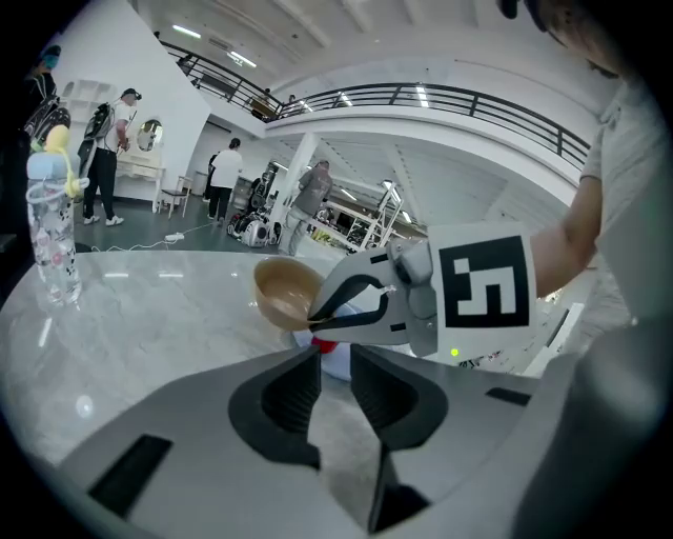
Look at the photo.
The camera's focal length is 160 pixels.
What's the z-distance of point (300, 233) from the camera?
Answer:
2.3 m
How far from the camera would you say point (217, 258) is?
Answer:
0.4 m
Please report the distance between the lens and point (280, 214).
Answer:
3.0 m
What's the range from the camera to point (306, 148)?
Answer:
2.7 m
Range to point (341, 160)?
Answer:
4.0 m
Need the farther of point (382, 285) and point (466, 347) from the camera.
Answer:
Point (382, 285)
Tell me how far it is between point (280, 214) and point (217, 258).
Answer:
2.9 m
